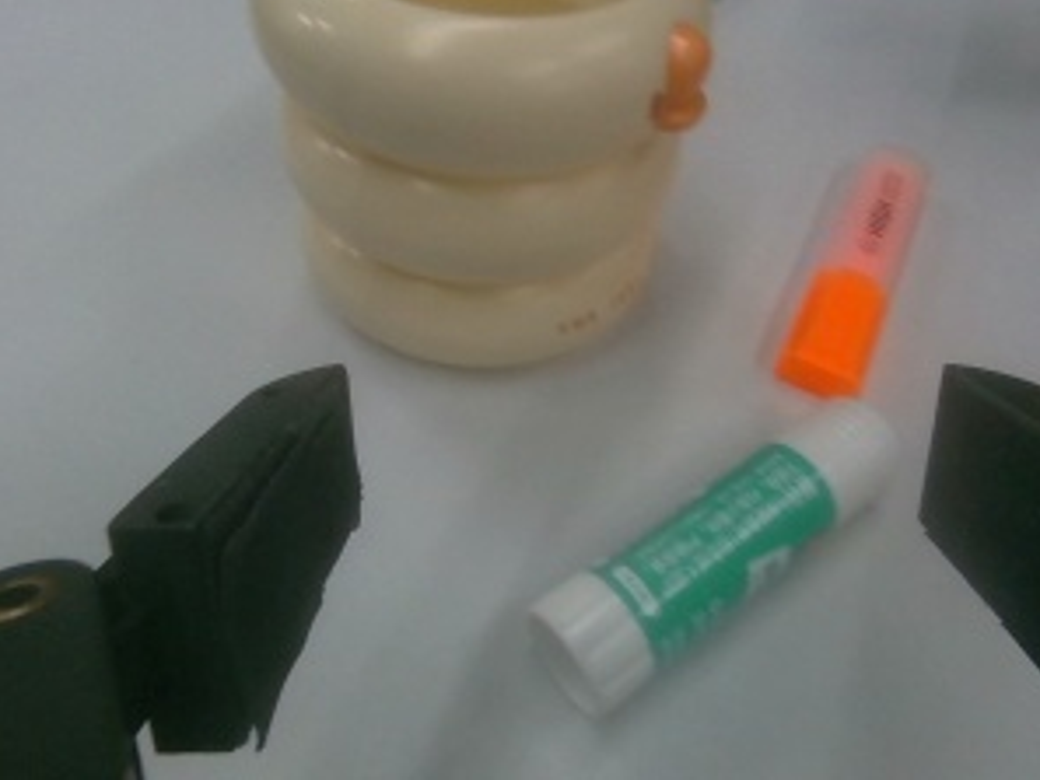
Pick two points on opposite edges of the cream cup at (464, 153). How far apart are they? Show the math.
Physical size ≈ 9.2 cm
Opposite edges: (288, 153), (677, 153)
Size in the image = 677 − 288 = 389 px
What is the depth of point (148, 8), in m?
0.30
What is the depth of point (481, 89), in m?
0.14
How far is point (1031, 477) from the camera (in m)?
0.08
